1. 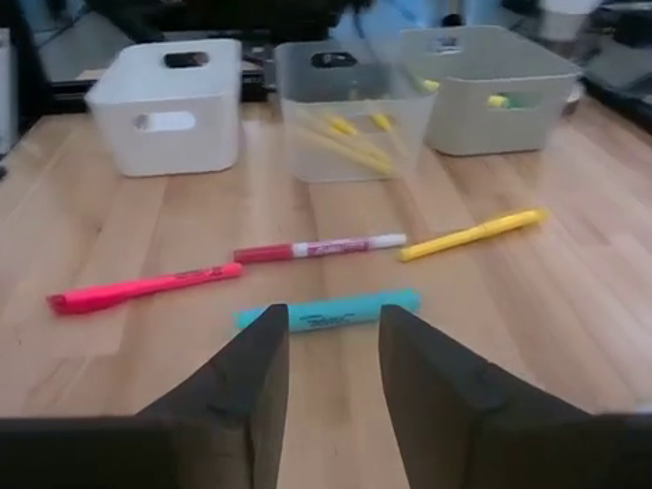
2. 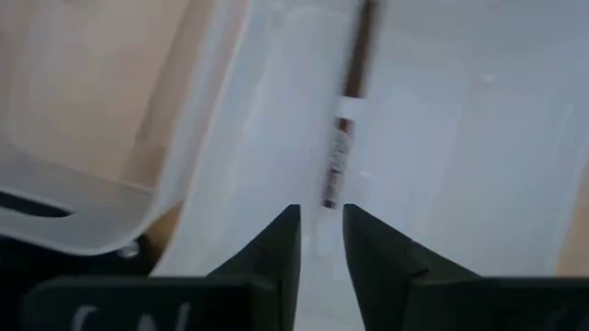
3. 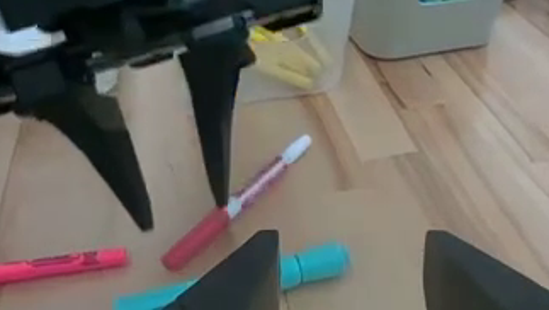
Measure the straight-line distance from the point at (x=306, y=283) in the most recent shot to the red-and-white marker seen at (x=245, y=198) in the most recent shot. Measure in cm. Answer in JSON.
{"result_cm": 7.2}
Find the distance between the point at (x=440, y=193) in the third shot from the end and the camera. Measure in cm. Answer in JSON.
{"result_cm": 42.4}
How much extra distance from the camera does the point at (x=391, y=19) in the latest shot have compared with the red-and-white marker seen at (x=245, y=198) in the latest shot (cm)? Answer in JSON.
{"result_cm": 10.0}
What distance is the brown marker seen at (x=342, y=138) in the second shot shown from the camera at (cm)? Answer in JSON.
{"result_cm": 18.7}
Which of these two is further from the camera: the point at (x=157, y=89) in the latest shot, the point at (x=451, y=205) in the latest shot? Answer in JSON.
{"result": "point at (x=157, y=89) in the latest shot"}
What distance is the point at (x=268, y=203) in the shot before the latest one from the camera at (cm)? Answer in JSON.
{"result_cm": 18.2}
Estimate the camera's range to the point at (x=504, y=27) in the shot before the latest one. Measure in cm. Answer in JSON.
{"result_cm": 19.7}
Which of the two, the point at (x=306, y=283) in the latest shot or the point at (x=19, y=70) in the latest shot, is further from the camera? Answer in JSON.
{"result": "point at (x=306, y=283) in the latest shot"}
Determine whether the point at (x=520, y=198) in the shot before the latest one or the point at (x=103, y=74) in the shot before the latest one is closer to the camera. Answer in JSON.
{"result": "point at (x=103, y=74) in the shot before the latest one"}
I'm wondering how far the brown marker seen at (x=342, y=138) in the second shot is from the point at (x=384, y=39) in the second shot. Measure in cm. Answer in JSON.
{"result_cm": 6.9}
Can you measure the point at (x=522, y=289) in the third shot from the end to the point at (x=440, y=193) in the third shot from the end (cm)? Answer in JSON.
{"result_cm": 12.8}
